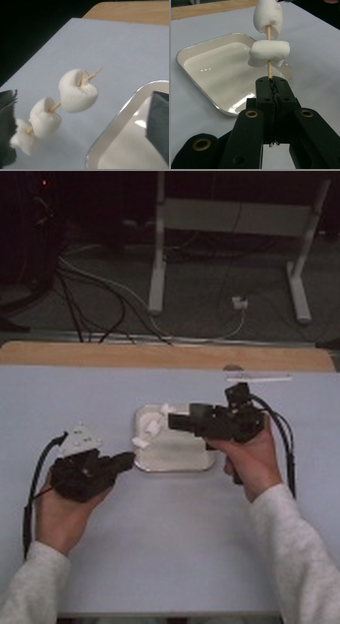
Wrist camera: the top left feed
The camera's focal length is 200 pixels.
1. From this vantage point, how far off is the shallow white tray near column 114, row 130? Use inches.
10.0
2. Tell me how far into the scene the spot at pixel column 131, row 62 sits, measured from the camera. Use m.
0.338
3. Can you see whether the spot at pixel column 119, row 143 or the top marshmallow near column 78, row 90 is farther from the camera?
spot at pixel column 119, row 143
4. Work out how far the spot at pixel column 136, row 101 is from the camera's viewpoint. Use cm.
26.8
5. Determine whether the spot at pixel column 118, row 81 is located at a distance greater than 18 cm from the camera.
yes
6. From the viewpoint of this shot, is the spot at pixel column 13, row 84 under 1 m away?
yes
